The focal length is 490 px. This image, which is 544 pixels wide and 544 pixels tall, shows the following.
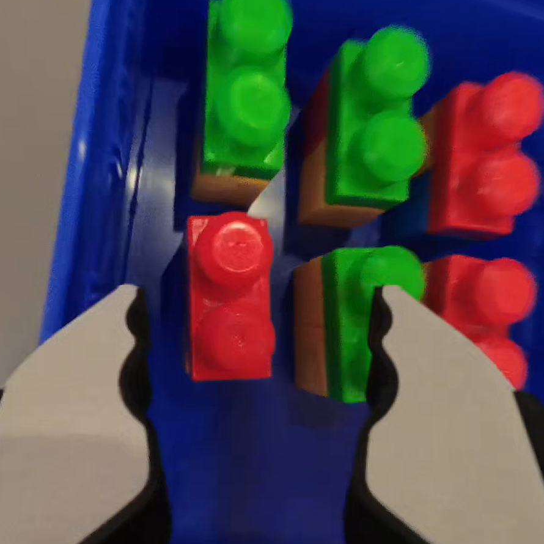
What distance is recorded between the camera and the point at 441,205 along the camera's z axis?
227mm

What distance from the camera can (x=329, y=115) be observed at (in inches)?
8.87

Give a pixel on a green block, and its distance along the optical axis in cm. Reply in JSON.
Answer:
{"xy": [249, 82], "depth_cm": 18.3}

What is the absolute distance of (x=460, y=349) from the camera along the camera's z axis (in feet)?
0.329

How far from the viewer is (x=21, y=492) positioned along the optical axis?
6.7 cm

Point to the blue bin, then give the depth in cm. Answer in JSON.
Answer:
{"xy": [115, 145], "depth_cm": 17.2}

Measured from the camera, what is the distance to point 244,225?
17.5 centimetres

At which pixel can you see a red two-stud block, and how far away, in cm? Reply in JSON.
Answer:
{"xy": [231, 297], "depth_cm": 18.4}

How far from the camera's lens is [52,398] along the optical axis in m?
0.085

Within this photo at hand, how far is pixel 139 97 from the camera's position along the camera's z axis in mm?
246
